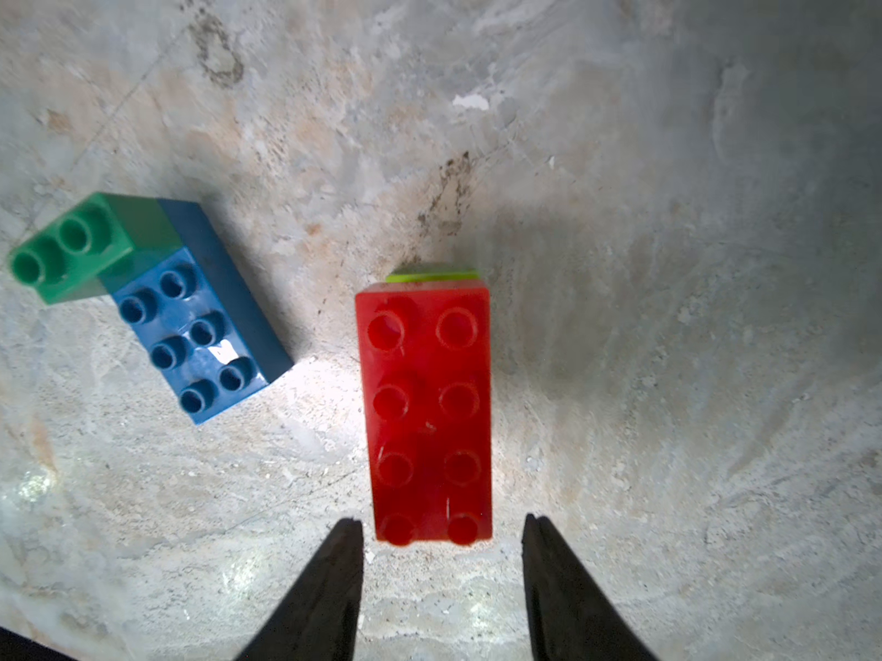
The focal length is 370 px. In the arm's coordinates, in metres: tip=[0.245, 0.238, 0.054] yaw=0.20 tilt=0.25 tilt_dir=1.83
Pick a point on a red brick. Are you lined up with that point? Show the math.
Red brick: at (426, 417)
Going straight down, the gripper lands at: (435, 520)
Error right in the picture ~ -0.001 m
Error up in the picture ~ 0.028 m
Picture right, in the arm's axes = (cos(yaw), sin(yaw)) = (cos(0.20), sin(0.20)) = (0.980, 0.199)
Picture up, in the arm's axes = (-sin(yaw), cos(yaw)) = (-0.199, 0.980)
Move = error right * picture right + error up * picture up = -0.001 * (0.980, 0.199) + 0.028 * (-0.199, 0.980) = (-0.007, 0.027) m
Goal = tip + move = (0.245, 0.238) + (-0.007, 0.027) = (0.238, 0.265) m
Length of the move = sqrt((-0.007)**2 + 0.027**2) = 0.028 m
Lined up (within 0.02 m)? 0.028 >= 0.02, so no
